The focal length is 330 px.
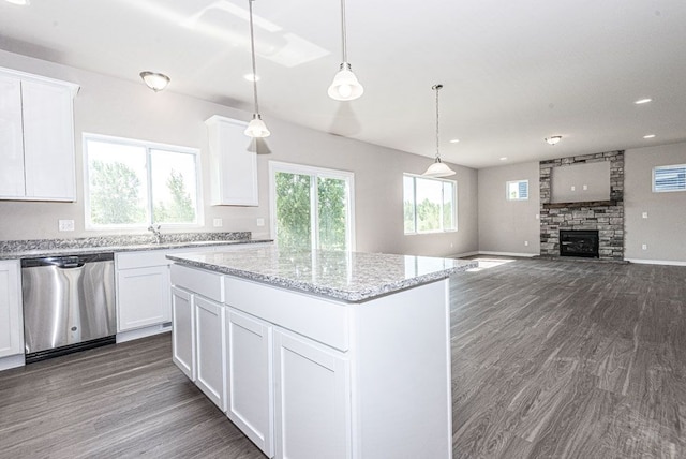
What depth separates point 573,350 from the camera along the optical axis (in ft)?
9.11

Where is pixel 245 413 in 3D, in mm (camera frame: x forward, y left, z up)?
(1660, 490, -929)

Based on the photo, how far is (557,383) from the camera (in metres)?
2.24

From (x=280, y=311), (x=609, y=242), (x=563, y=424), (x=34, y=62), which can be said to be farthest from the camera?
(x=609, y=242)

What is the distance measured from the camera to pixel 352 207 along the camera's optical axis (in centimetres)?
637

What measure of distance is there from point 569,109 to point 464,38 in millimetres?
3047

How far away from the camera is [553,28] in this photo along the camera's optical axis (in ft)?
9.18

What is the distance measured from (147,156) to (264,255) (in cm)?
267

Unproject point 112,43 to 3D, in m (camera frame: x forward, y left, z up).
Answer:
(2.92, 2.05, 1.65)

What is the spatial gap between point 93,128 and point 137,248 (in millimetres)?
1421

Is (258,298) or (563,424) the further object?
(563,424)

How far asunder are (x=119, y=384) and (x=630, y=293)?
6216 mm

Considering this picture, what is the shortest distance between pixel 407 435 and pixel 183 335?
5.54 feet

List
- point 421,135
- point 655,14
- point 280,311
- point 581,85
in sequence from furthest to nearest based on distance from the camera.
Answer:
point 421,135 > point 581,85 > point 655,14 > point 280,311

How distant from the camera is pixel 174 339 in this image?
2459mm

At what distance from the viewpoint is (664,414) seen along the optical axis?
1.85 meters

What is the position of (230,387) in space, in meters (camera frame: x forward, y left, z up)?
(1.78, 0.61, -0.85)

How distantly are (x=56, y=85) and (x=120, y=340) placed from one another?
247 centimetres

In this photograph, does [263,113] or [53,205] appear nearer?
[53,205]

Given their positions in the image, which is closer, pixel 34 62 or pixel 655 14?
pixel 655 14

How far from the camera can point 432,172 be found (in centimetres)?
429

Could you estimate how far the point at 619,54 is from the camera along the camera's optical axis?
128 inches

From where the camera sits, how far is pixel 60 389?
92.0 inches
